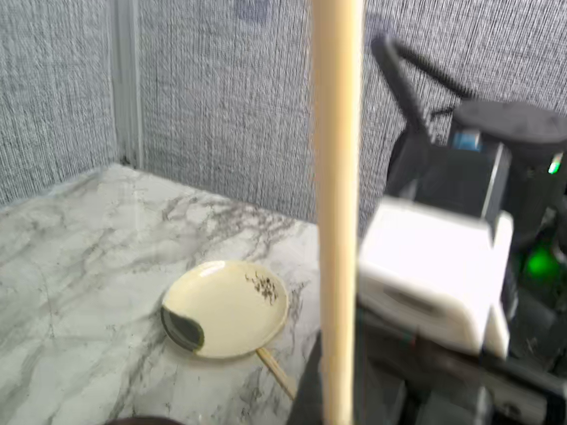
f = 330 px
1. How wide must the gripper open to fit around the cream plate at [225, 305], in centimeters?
14 centimeters
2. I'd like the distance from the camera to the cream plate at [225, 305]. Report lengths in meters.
0.40 meters
